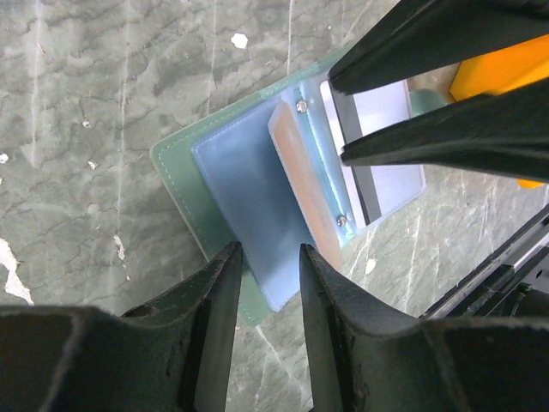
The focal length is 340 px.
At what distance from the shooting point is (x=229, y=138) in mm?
149

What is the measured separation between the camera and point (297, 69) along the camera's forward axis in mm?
171

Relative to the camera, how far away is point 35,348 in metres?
0.031

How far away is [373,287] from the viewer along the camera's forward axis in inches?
9.17

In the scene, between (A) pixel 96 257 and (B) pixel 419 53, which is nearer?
(B) pixel 419 53

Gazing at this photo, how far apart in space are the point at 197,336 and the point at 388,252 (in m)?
0.188

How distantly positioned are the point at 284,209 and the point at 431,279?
17.3cm

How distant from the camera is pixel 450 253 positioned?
0.282 m

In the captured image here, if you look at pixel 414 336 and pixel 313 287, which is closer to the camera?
pixel 414 336

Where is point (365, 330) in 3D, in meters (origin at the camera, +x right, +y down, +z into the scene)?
(0.017, 0.022, 0.062)

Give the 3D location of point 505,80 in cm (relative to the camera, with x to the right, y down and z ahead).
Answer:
(14.3, -7.9, 20.4)

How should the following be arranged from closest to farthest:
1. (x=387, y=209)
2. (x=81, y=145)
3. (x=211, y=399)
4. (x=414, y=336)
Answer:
1. (x=414, y=336)
2. (x=211, y=399)
3. (x=81, y=145)
4. (x=387, y=209)

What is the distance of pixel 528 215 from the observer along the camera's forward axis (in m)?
0.359

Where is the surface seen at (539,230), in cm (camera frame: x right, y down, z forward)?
(32.1, 2.7, 40.1)

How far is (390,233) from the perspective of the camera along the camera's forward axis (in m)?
0.233

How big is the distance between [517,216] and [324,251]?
292mm

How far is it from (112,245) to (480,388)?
13.7 cm

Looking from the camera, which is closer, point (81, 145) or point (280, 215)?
point (81, 145)

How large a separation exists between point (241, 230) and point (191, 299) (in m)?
0.079

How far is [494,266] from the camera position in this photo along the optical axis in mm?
357

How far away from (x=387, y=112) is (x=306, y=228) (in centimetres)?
7.7

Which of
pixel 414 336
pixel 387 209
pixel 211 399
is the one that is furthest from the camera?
pixel 387 209

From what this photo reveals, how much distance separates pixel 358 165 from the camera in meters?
0.106
